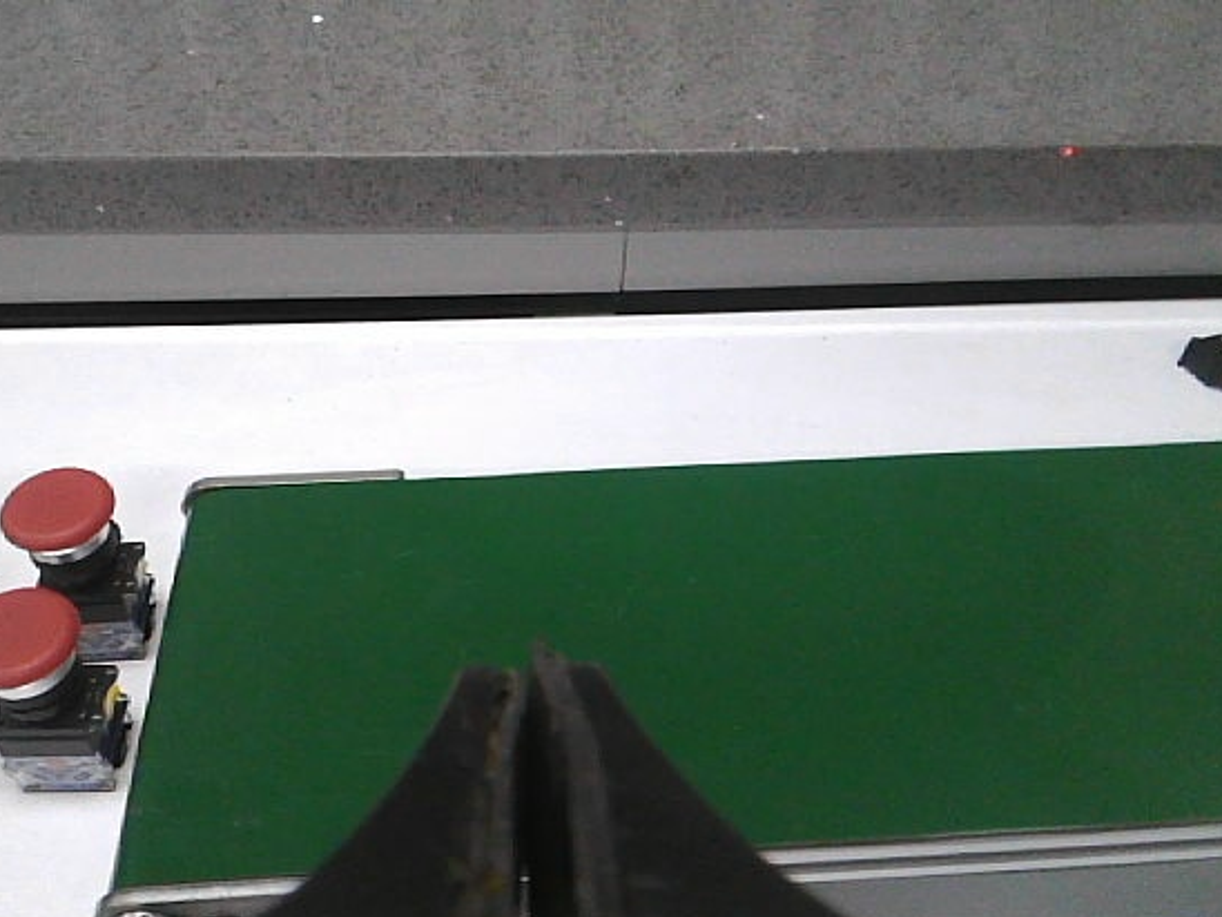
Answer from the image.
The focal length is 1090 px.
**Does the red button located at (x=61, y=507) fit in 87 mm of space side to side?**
yes

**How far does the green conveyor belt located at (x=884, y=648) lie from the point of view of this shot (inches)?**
13.6

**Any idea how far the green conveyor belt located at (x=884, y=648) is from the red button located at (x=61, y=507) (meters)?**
0.278

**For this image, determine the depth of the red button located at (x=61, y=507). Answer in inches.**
14.9

